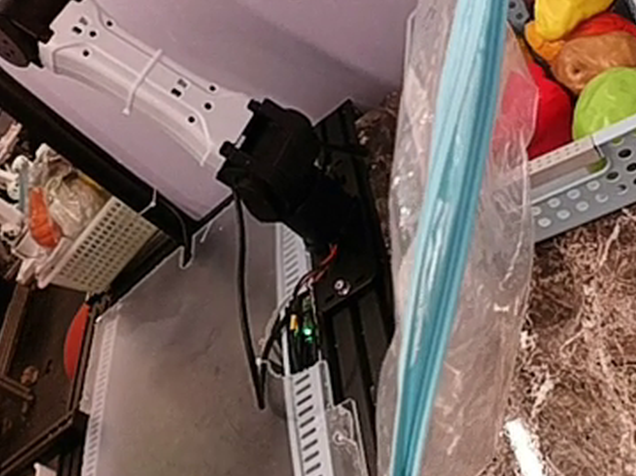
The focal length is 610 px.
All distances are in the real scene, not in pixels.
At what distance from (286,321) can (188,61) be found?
338mm

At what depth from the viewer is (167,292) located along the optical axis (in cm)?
80.4

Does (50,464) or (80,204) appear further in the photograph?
(80,204)

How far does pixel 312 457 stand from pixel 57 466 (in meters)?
0.50

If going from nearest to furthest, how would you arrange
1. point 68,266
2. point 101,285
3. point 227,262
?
point 227,262
point 68,266
point 101,285

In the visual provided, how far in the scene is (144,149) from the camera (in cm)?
77.7

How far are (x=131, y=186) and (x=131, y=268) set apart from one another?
0.602 feet

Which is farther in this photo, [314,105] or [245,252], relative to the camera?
[314,105]

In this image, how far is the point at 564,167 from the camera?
338 millimetres

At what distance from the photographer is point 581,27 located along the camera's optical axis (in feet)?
1.39

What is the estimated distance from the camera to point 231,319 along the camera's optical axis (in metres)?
0.65

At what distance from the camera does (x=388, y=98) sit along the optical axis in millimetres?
692

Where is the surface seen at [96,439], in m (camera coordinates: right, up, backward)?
(-0.290, -0.259, -0.725)

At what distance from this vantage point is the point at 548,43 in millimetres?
461

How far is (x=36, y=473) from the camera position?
0.77 meters

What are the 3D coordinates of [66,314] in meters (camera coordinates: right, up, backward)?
(-1.484, -0.451, -3.362)

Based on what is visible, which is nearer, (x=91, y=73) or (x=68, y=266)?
(x=91, y=73)

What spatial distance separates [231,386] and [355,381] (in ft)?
0.53

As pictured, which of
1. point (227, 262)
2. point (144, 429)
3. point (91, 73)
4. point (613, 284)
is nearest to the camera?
point (613, 284)

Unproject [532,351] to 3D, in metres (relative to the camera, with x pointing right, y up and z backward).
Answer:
(0.139, -0.076, -0.377)

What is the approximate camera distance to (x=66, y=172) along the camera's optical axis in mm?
900

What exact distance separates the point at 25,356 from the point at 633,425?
387.7 cm

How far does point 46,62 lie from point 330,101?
37.1cm
